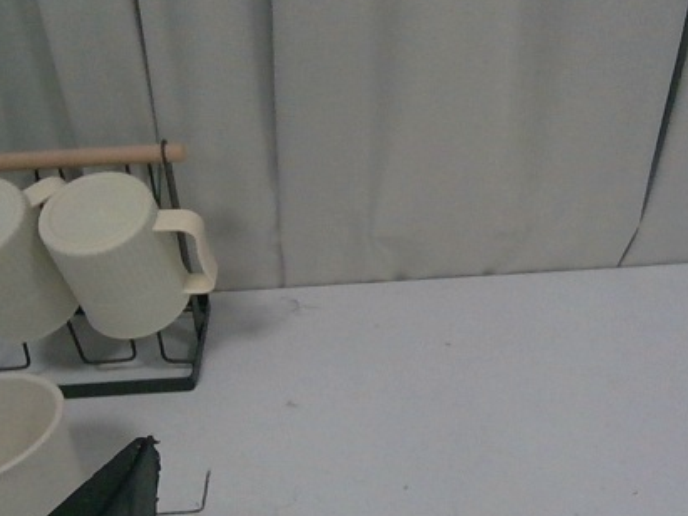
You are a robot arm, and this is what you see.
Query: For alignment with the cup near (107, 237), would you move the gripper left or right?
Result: My answer: left.
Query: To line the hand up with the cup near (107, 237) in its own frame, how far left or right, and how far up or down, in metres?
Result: Go 0.163m to the left and 0.113m down.
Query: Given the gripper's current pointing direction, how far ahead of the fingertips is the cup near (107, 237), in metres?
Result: Estimated 0.309m.
